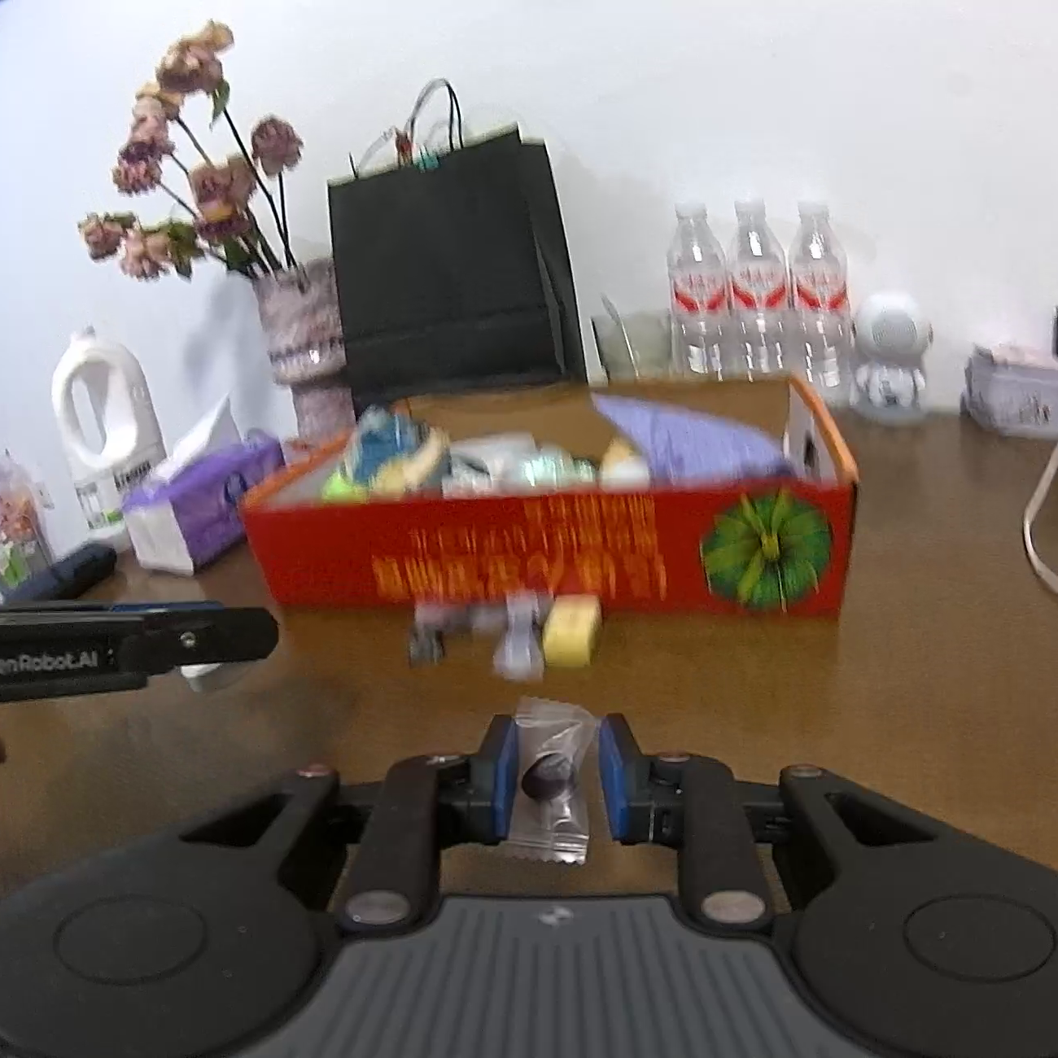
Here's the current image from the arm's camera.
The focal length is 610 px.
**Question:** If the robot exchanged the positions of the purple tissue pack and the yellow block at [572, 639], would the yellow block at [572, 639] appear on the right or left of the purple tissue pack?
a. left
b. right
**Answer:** a.

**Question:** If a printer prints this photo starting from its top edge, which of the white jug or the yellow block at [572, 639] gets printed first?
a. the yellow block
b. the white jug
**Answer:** b.

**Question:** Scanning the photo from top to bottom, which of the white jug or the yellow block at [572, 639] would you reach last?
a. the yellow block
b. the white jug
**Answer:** a.

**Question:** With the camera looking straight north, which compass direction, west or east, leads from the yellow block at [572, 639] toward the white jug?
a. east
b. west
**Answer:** b.

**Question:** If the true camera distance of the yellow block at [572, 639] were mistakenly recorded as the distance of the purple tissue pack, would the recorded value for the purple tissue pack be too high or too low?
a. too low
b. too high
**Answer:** a.

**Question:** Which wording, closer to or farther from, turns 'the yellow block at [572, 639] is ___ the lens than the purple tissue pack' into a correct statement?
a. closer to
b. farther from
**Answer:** a.

